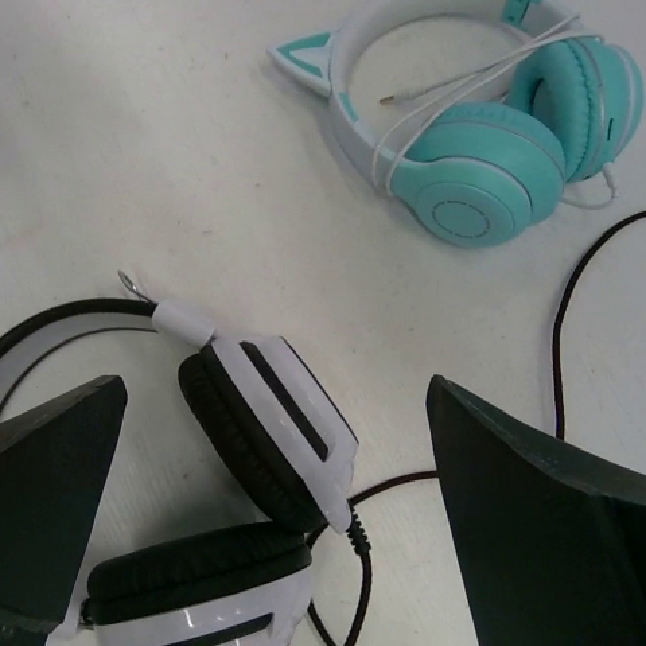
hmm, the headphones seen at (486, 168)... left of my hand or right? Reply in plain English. The headphones seen at (486, 168)? right.
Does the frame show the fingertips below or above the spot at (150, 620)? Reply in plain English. In the frame, the fingertips are above the spot at (150, 620).
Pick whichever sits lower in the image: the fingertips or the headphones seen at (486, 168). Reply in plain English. The fingertips are lower in the image.
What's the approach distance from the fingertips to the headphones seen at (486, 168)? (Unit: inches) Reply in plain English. 6.1 inches ahead.
